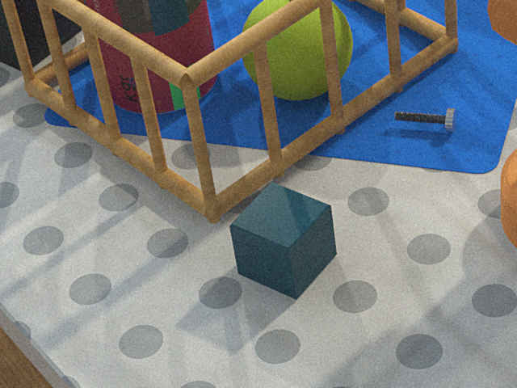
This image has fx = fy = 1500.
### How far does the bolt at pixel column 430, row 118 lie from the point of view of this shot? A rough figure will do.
0.90 metres.

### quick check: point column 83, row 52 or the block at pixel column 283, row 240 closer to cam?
The block at pixel column 283, row 240.

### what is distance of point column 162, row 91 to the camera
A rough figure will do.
0.93 metres.

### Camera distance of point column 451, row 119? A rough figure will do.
0.89 metres.

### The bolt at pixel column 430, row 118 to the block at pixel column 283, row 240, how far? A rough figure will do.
0.15 metres.

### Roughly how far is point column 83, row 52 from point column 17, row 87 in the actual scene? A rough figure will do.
0.05 metres.

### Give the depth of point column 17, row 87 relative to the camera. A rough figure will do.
0.99 metres.

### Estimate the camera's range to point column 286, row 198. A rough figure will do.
0.82 metres.

